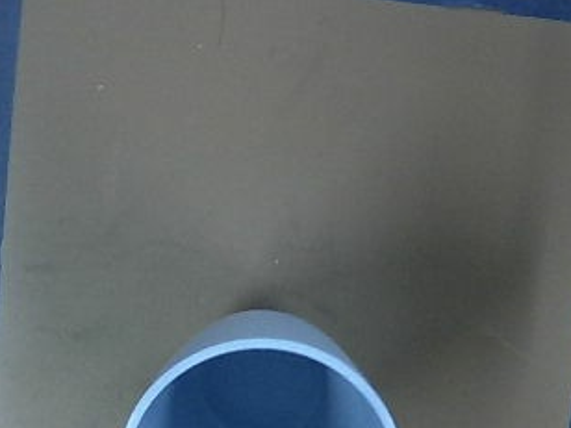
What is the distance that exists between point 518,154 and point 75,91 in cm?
16.7

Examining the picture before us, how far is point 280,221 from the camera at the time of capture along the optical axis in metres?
0.327

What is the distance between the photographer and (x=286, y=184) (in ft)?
1.068

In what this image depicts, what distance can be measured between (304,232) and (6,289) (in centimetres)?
11.5

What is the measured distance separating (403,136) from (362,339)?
8.0cm

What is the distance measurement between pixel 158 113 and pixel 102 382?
0.105 metres

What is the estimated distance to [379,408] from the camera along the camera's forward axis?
229mm

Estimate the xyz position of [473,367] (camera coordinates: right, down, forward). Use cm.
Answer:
(7.4, 6.0, 33.3)

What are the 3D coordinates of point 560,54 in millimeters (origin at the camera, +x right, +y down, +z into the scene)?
(103, -59, 325)

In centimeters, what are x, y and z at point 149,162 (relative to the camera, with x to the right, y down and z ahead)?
(-5.1, -1.9, 32.4)

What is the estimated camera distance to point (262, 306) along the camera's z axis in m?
0.329

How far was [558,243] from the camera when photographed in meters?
0.330

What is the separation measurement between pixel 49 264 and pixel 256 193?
8.3 cm

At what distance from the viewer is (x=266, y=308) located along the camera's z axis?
32.9 cm

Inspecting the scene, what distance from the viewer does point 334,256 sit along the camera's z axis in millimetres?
328

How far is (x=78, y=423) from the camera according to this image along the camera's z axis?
33.0 centimetres

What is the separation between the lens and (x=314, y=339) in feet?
0.825

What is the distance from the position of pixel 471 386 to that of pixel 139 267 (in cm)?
13.7
